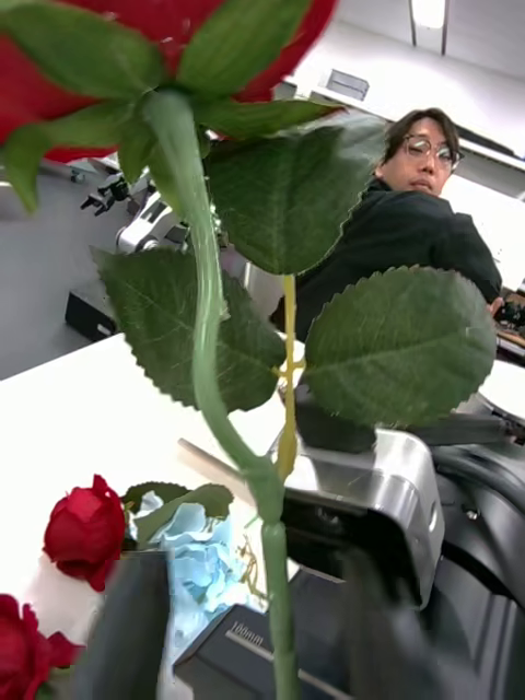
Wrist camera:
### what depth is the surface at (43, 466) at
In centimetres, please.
47.4 cm

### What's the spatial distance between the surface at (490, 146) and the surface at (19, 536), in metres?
5.716 m

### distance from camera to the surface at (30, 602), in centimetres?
35.2 cm

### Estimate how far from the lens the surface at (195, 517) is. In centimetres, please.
34.6 cm

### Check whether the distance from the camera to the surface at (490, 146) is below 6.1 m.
Yes

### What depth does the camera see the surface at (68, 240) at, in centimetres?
338.8 cm

